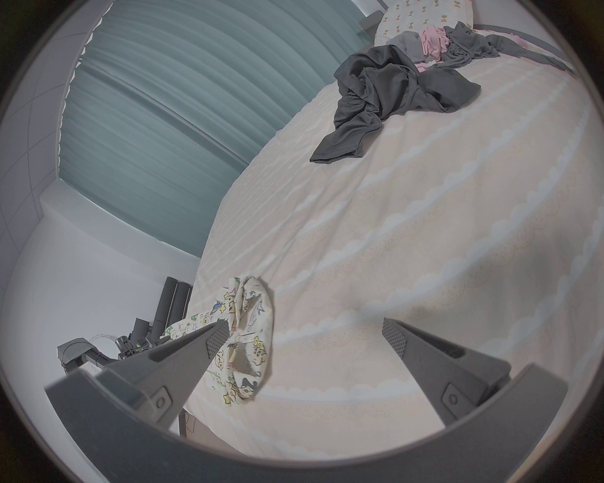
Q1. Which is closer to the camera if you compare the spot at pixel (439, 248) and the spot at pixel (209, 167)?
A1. The spot at pixel (439, 248).

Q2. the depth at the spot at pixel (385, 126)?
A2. 24.1 centimetres.

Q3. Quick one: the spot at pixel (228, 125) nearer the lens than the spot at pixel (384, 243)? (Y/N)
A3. N.

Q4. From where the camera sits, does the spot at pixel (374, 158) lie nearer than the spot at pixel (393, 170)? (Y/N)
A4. N.

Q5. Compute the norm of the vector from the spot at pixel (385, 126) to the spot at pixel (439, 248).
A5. 25.1 centimetres.

